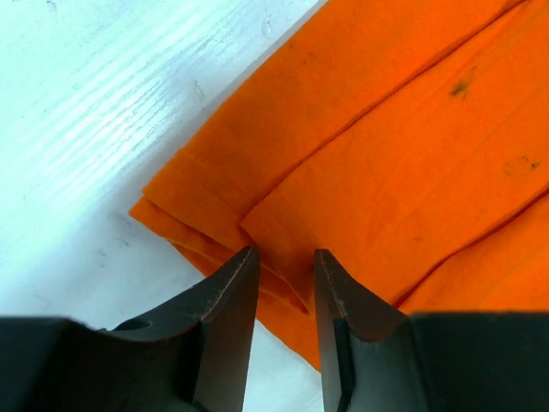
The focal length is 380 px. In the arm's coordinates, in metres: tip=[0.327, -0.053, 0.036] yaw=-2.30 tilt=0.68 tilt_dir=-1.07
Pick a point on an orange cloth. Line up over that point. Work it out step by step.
Orange cloth: pixel (422, 136)
Going straight down, the gripper lands at: (282, 248)
Error right in the picture ≈ 0.063 m
Error up in the picture ≈ 0.045 m
Picture right, in the arm's axes = (cos(yaw), sin(yaw)) = (cos(-2.30), sin(-2.30)) = (-0.666, -0.746)
Picture up, in the arm's axes = (-sin(yaw), cos(yaw)) = (0.746, -0.666)
Move = error right × picture right + error up × picture up = 0.063 × (-0.666, -0.746) + 0.045 × (0.746, -0.666) = (-0.008, -0.077) m
Goal = tip + move = (0.327, -0.053) + (-0.008, -0.077) = (0.319, -0.130) m
Length of the move = √((-0.008)² + (-0.077)²) = 0.077 m
Lined up before the move (within 0.02 m)? 0.077 ≥ 0.02, so no
